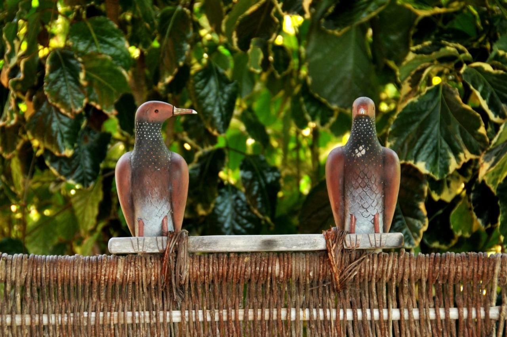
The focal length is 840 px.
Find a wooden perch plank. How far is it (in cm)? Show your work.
Location: (254, 243)
Opposite edges: (108, 245), (402, 241)
Size in the image = √((402 - 108)² + (245 - 241)²) = 294 px
Actual size ≈ 48.2 cm
Distance = focal length × actual size / size in the image = 840 × 48.2 / 294 = 137.7 cm
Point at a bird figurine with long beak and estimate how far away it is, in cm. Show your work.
Location: (363, 177)
Opposite edges: (362, 97), (363, 233)
Size in the image = √((363 - 362)² + (233 - 97)²) = 136 px
Actual size ≈ 23.3 cm
Distance = focal length × actual size / size in the image = 840 × 23.3 / 136 = 143.9 cm
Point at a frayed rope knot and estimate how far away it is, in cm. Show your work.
Location: (175, 263)
Opposite edges: (174, 299), (177, 232)
Size in the image = √((177 - 174)² + (299 - 232)²) = 67 px
Actual size ≈ 11.0 cm
Distance = focal length × actual size / size in the image = 840 × 11.0 / 67 = 137.9 cm
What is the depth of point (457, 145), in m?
1.789
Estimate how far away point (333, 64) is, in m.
1.999
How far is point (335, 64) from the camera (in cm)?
199.8
